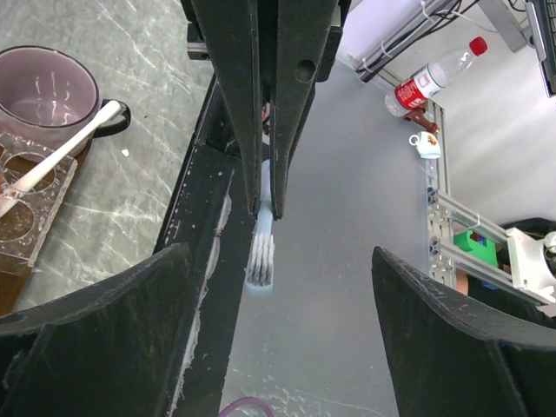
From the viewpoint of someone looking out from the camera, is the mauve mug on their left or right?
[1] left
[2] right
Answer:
1
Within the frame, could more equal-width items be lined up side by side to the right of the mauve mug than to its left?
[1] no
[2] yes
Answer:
2
